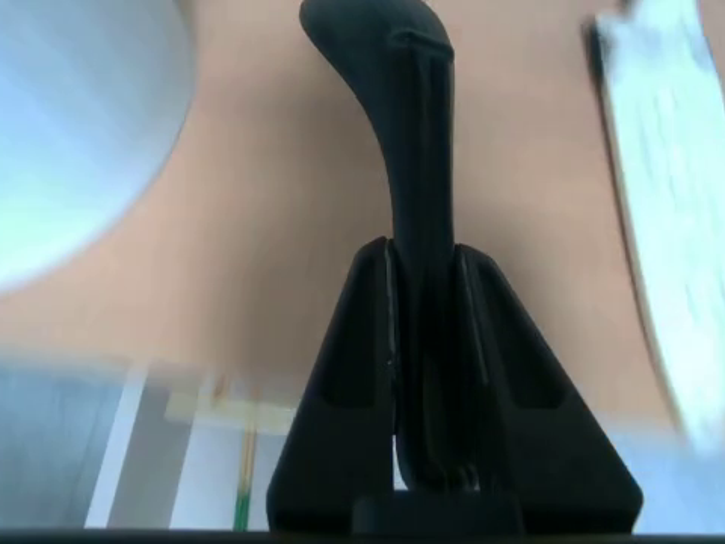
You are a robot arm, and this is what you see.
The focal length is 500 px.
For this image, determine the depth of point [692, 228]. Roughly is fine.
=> Roughly 19 centimetres from the viewpoint.
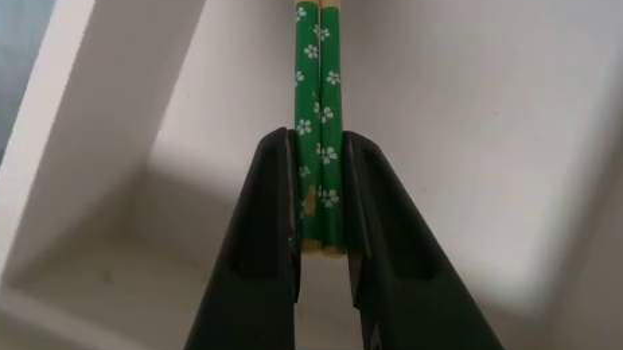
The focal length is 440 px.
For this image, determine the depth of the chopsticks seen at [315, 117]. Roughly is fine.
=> Roughly 13 centimetres from the viewpoint.
